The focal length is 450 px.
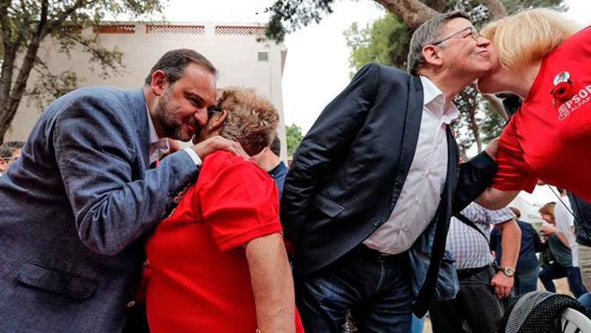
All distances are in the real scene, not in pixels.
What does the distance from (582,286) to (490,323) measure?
3.16 meters

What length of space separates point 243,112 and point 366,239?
0.73 meters

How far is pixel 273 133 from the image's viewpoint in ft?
5.95

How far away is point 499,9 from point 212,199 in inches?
313

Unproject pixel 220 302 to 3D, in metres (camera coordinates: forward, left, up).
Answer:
(1.39, 0.23, -0.42)

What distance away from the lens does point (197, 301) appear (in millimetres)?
1391

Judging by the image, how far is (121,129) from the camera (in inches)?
58.4

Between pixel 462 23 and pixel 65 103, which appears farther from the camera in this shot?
pixel 462 23

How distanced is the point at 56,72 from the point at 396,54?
1182 cm

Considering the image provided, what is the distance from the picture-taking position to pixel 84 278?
1.47 meters

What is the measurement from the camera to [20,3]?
440 inches

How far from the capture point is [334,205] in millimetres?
1813

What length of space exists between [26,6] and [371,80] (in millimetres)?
12208

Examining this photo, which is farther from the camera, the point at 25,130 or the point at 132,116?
the point at 25,130

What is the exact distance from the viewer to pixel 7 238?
1.49 m

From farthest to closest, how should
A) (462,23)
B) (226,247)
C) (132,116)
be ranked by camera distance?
(462,23), (132,116), (226,247)

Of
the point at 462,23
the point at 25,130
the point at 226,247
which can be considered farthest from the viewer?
the point at 25,130

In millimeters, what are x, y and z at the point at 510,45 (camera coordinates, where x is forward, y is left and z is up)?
(1891, -892, 500)

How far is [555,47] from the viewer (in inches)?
70.0

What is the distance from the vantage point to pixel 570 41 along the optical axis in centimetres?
163

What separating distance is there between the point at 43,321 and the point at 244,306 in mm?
633

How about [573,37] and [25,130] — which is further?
[25,130]

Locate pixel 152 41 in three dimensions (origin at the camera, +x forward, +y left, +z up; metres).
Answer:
(17.33, 5.46, 4.76)
